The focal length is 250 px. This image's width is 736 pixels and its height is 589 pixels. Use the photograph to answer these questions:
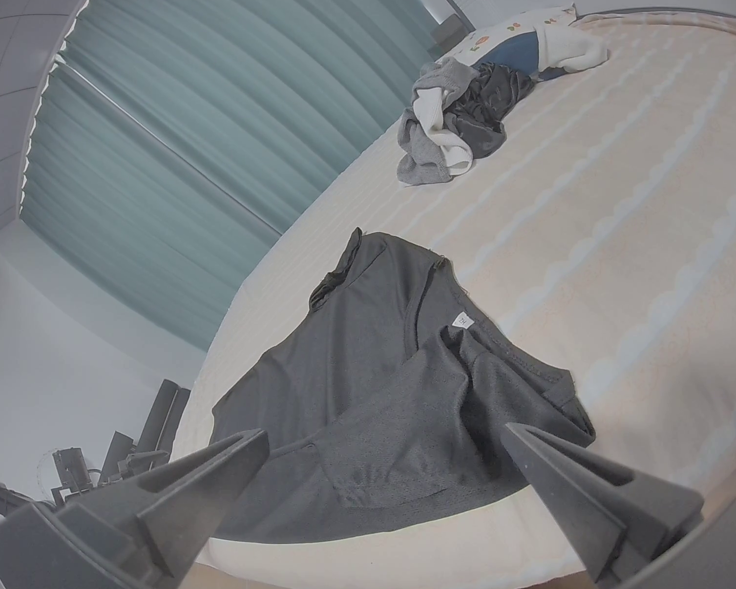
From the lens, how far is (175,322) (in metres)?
2.092

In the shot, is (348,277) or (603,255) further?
(348,277)

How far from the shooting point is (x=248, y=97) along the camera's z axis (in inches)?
46.53

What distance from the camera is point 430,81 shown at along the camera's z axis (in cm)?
32.3

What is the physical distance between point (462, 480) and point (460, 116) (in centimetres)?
44.8

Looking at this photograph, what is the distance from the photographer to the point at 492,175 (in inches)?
11.47

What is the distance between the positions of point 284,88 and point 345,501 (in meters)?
1.744

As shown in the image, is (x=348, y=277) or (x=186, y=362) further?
(x=186, y=362)

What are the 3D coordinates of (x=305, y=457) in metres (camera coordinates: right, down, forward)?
(-0.067, 0.170, 0.232)

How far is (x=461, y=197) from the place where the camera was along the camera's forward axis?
31.4cm

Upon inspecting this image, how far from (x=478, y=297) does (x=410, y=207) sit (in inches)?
9.46

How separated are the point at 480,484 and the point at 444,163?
0.399 metres

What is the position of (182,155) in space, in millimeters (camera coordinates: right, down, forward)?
(-1208, -911, 1311)

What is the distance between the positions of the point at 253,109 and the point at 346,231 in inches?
51.53

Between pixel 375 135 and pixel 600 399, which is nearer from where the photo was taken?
pixel 600 399

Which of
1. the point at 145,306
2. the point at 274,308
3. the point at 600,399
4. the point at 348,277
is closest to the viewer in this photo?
the point at 600,399

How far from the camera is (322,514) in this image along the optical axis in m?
0.175

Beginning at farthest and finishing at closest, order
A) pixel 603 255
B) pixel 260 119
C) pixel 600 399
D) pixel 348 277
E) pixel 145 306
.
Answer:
pixel 145 306 > pixel 260 119 > pixel 348 277 > pixel 603 255 > pixel 600 399

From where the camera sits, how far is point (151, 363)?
6.140ft

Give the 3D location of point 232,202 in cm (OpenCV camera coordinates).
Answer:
(-91.7, -62.3, 155.6)

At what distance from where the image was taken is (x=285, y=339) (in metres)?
0.448

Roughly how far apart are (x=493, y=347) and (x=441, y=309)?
0.070 m

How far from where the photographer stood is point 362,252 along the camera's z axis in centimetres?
41.7
